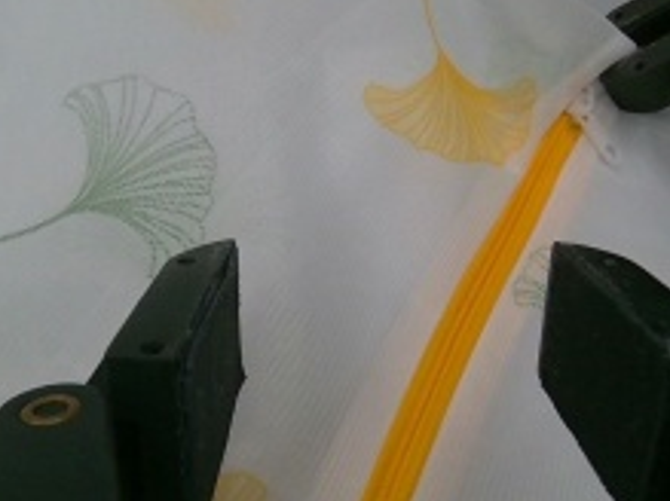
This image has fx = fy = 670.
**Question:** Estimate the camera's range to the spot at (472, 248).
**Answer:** 180 mm

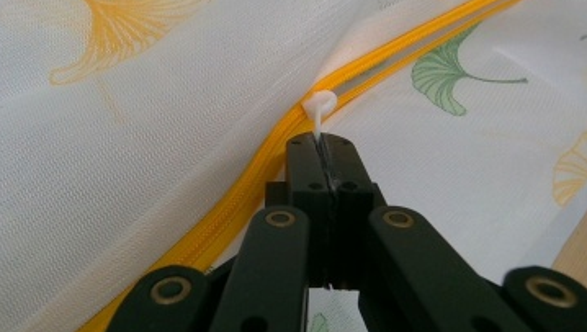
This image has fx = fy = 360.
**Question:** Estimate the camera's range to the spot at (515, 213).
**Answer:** 180 mm

